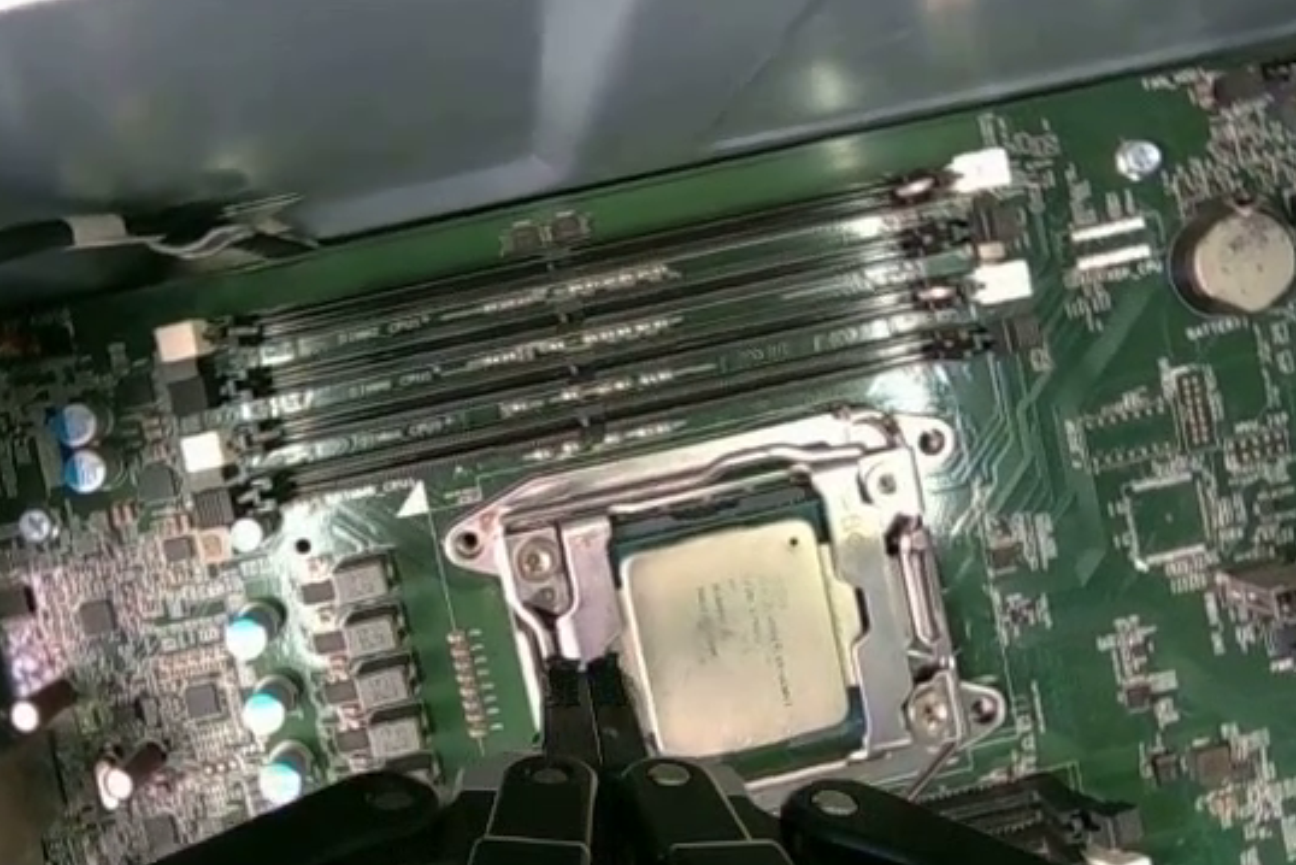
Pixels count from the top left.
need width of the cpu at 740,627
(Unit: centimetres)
4.4 centimetres
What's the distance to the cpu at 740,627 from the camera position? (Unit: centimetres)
18.6 centimetres
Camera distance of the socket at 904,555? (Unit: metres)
0.188 metres
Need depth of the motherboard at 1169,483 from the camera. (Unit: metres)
0.195 metres
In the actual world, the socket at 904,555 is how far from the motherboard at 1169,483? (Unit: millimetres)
60 millimetres
